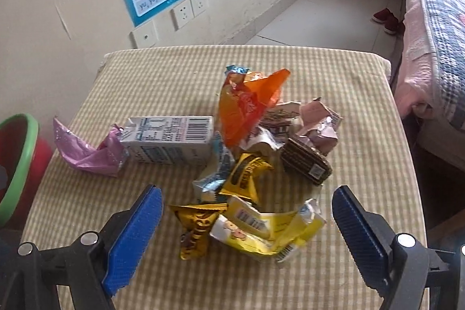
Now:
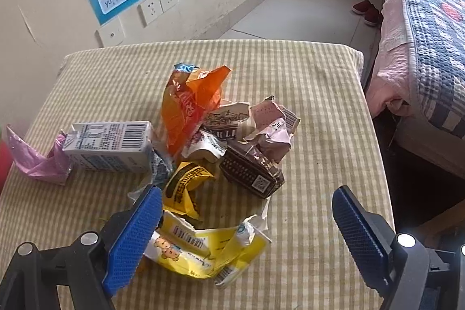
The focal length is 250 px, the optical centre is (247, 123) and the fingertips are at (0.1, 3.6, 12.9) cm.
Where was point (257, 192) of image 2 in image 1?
[312, 179]
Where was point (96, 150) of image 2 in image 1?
[158, 142]
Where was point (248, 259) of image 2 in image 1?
[306, 238]
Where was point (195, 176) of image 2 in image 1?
[258, 165]
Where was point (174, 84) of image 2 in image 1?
[231, 83]
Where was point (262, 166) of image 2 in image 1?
[318, 156]
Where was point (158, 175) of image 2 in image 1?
[223, 165]
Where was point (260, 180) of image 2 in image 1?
[316, 168]
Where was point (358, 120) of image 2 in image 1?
[390, 121]
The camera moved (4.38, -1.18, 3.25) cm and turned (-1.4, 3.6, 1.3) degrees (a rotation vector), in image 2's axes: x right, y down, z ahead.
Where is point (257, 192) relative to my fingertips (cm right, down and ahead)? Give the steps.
Same point in image 1: (312, 179)
Lens distortion: too large to triangulate
Estimated depth ≈ 21.5 cm
Right of the camera ≈ 0.9 cm
Down from the camera ≈ 6.1 cm
Offset = (right, down, depth) - fingertips = (0.9, 6.1, 21.5) - (0.1, 3.6, 12.9) = (0.8, 2.5, 8.6) cm
Would the fingertips close on that exact spot? no
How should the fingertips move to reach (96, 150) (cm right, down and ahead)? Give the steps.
Same point in image 1: (158, 142)
Lens distortion: too large to triangulate
Estimated depth ≈ 22.5 cm
Right of the camera ≈ -15.7 cm
Down from the camera ≈ 2.8 cm
Offset = (right, down, depth) - fingertips = (-15.7, 2.8, 22.5) - (0.1, 3.6, 12.9) = (-15.8, -0.8, 9.6) cm
Would the fingertips close on that exact spot? no
